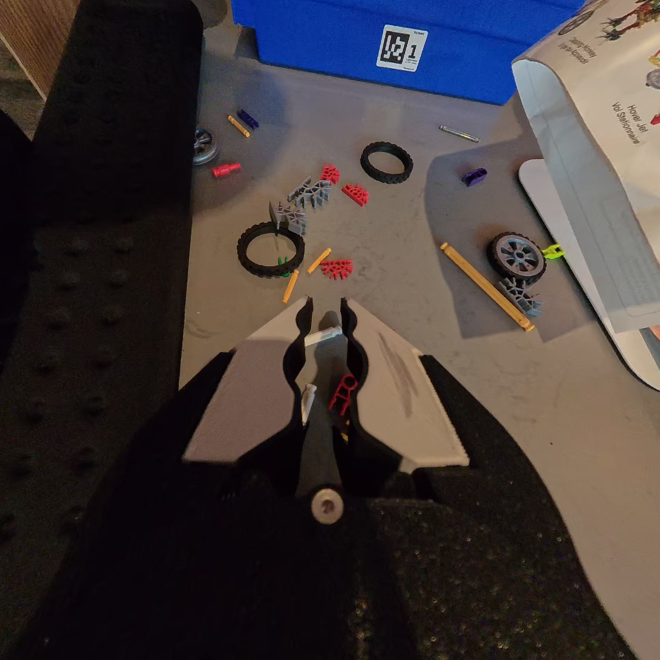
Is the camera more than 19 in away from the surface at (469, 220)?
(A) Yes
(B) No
B
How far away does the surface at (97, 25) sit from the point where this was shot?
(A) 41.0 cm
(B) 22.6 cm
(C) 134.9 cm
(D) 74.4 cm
B
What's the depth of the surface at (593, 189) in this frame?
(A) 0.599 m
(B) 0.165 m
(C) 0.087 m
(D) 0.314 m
B
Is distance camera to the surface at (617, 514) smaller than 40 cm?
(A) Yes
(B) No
A
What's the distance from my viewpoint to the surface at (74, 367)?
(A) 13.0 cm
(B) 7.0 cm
A
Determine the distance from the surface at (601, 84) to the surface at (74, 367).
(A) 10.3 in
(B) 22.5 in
A
